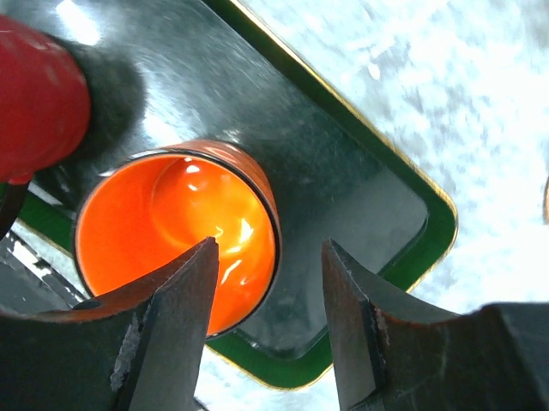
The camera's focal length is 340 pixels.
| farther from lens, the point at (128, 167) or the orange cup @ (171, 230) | The orange cup @ (171, 230) |
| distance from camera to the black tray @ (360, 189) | 22.9 cm |
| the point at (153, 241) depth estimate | 18.6 cm |
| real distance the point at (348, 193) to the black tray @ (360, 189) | 0.9 cm |
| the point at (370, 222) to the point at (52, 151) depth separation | 5.7 cm |
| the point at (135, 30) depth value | 19.7 cm |
